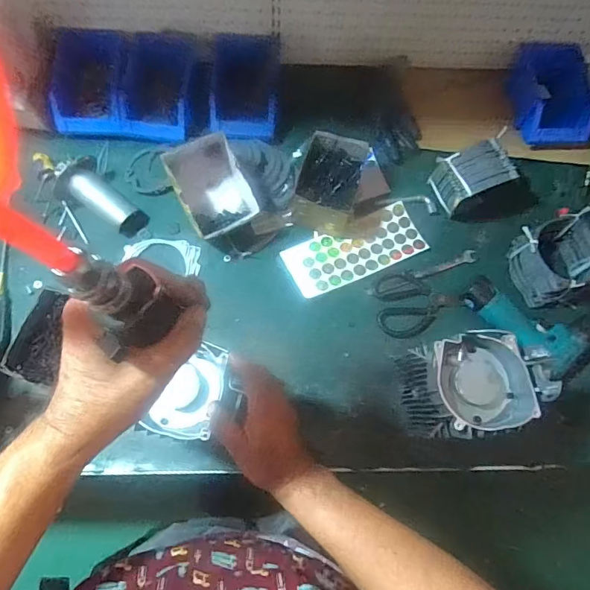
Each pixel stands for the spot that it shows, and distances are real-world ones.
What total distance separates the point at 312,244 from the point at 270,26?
15.64 inches

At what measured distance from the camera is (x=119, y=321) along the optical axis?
0.796 ft

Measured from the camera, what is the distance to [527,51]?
83.5cm

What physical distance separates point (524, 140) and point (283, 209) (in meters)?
0.463

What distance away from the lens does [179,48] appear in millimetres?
760

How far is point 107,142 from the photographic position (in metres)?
0.813

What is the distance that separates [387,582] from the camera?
0.361 m

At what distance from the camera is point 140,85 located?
2.552 ft

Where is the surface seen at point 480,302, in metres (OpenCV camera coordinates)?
(0.303, 0.012, 0.719)

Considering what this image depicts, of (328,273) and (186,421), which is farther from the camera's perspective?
(328,273)

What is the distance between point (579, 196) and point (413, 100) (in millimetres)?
357

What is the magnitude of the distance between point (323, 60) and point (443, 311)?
52.1 centimetres

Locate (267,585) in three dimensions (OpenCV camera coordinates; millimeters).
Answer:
(-19, 206, 311)

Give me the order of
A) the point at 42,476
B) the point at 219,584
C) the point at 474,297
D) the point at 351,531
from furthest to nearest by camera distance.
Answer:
the point at 474,297 → the point at 351,531 → the point at 219,584 → the point at 42,476

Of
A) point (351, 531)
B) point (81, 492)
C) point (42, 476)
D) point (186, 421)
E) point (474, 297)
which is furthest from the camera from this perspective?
point (81, 492)

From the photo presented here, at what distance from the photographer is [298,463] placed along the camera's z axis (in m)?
0.476

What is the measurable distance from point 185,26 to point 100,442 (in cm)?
75.7

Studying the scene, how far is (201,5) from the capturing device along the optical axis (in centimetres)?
75.0

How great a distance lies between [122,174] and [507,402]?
0.721 metres

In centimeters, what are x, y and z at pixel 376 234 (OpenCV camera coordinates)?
(14.6, -10.9, 78.6)

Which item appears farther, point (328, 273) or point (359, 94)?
point (359, 94)

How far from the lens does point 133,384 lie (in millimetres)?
286
